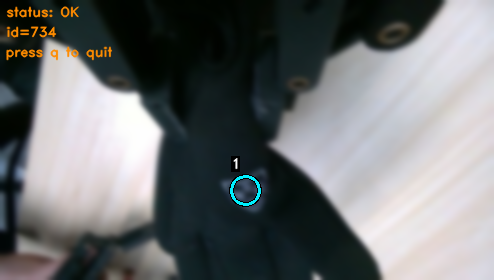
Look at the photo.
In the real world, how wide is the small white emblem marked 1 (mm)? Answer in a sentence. It measures about 15 millimetres.
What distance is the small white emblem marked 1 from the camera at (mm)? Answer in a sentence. It's 95 millimetres away.
